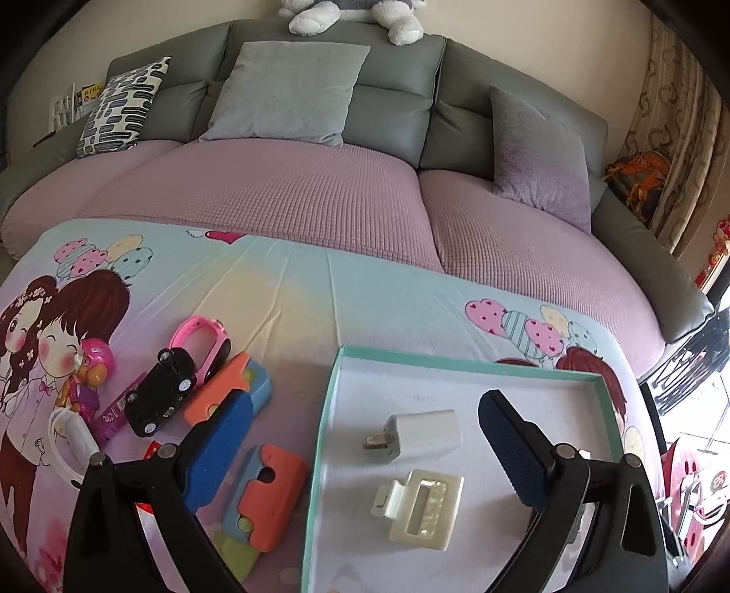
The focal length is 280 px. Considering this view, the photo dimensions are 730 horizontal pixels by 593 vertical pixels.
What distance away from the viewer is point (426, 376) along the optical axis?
0.218 metres

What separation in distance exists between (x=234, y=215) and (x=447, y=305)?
1.024 ft

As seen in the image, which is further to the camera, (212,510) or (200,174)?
(200,174)

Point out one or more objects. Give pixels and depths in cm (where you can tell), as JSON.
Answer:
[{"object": "white cup", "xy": [69, 438]}, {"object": "green-rimmed white tray", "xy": [466, 363], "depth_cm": 21.1}, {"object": "cream hair clip", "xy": [422, 511], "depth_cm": 13.3}, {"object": "black toy car", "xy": [160, 397], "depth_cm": 14.7}, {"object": "pink watch", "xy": [199, 335], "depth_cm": 21.1}, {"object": "white charger", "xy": [422, 431], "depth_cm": 15.3}]

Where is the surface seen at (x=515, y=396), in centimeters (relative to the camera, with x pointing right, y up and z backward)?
(14.1, -7.6, -22.5)

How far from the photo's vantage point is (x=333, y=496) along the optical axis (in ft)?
0.502

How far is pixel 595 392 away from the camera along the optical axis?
0.225 metres

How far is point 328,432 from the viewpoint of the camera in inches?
7.12

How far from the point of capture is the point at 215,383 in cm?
17.2

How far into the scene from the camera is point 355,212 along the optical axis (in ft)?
1.358

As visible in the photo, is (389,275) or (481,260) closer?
(389,275)

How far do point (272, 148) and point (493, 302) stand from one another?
1.840 ft

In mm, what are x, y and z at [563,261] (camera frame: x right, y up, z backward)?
(405, 108, -455)

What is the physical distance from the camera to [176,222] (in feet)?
1.079

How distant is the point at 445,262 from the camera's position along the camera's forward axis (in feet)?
1.392

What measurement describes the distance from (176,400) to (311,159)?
0.534 m

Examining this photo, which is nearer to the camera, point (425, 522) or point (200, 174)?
point (425, 522)

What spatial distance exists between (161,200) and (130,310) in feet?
0.884
